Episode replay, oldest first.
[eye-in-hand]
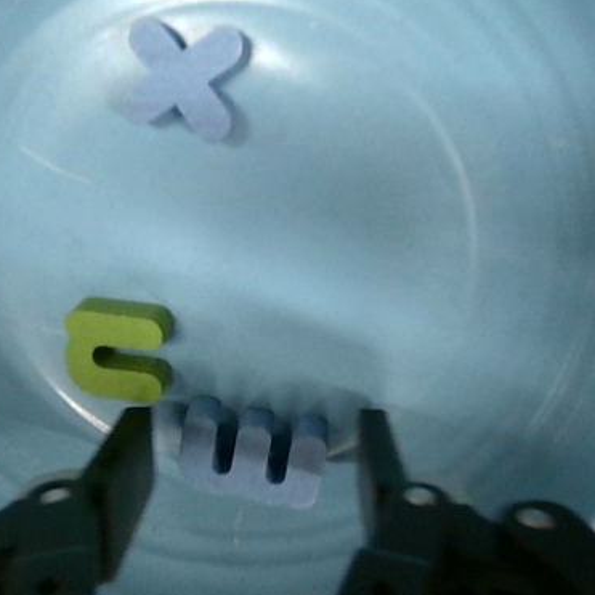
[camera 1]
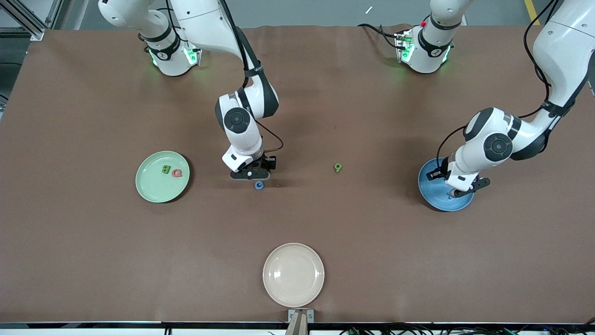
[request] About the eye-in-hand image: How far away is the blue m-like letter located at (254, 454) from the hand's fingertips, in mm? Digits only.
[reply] 9
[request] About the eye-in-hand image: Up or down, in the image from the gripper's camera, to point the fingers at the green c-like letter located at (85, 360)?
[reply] up
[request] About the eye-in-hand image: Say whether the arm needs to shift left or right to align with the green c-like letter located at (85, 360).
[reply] left
